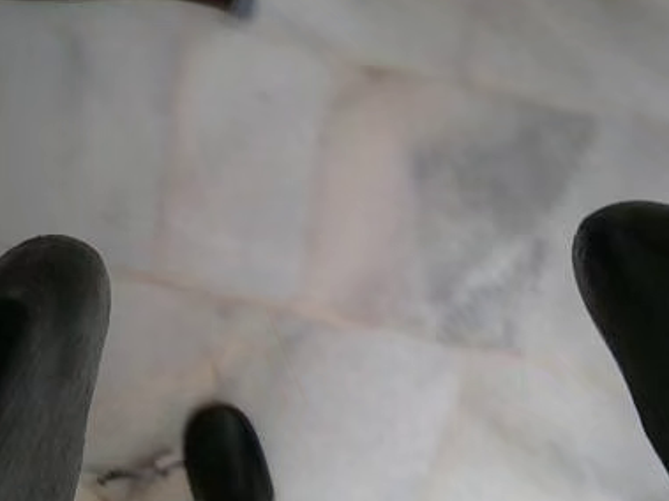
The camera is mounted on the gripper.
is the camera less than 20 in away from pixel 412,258 nope
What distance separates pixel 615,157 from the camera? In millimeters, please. 735
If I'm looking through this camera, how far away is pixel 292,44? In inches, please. 28.3
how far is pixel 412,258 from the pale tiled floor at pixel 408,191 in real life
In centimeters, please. 6.5
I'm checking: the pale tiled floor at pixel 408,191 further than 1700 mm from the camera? nope
